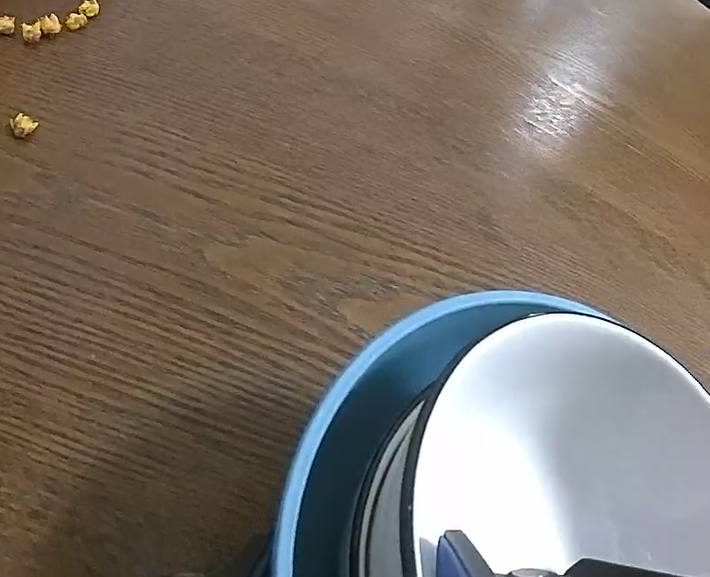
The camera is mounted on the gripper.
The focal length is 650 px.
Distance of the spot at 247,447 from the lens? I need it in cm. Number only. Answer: 20.2
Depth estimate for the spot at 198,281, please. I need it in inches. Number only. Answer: 8.9
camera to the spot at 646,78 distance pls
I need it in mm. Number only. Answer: 435
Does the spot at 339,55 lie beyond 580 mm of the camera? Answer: Nope
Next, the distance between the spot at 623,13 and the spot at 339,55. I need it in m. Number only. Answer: 0.311
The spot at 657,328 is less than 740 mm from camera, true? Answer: Yep
